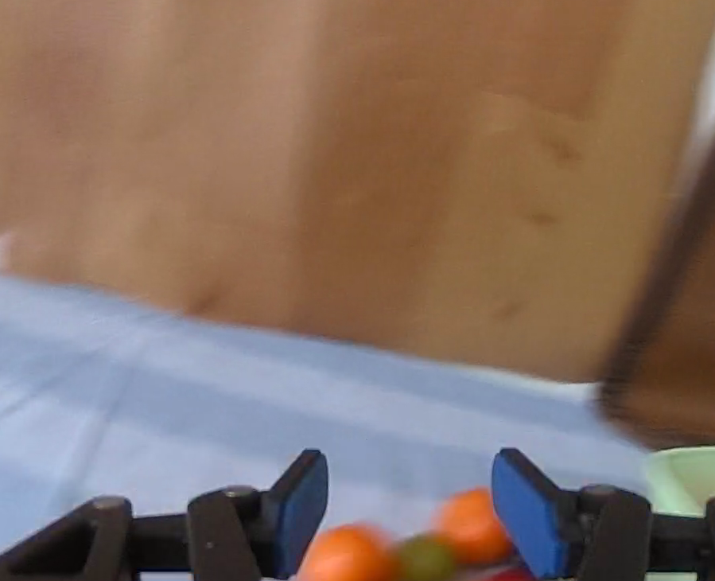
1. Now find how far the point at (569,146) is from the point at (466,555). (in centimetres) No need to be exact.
31 centimetres.
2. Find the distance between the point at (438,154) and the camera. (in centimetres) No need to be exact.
43 centimetres.
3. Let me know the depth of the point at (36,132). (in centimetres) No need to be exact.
42 centimetres.
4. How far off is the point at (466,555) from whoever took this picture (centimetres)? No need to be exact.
25 centimetres.
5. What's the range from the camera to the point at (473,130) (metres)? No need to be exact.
0.42 metres.
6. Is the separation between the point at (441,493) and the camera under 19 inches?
Yes.
